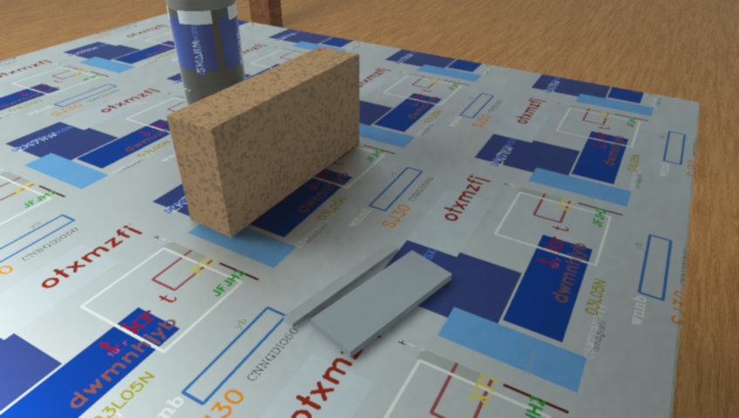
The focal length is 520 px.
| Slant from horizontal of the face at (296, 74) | 0 deg |
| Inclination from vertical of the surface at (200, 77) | 0 deg |
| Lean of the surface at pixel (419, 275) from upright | 90 deg |
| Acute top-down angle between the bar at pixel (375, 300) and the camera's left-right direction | 45 deg |
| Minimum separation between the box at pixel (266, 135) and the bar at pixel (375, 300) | 104mm |
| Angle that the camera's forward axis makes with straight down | 55 deg |
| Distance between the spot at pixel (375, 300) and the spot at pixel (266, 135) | 144mm |
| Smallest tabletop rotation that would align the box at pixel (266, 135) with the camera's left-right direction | 59 deg |
